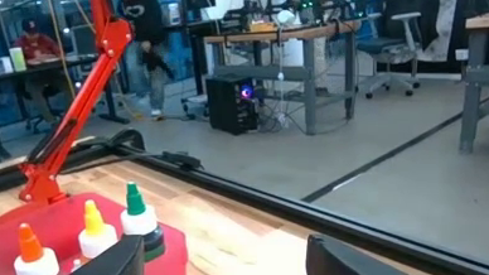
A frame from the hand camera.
Tell me the gap between the fingertips and the bottle at (x=139, y=218).
A: 22 cm
B: 13 cm
A: 22 cm
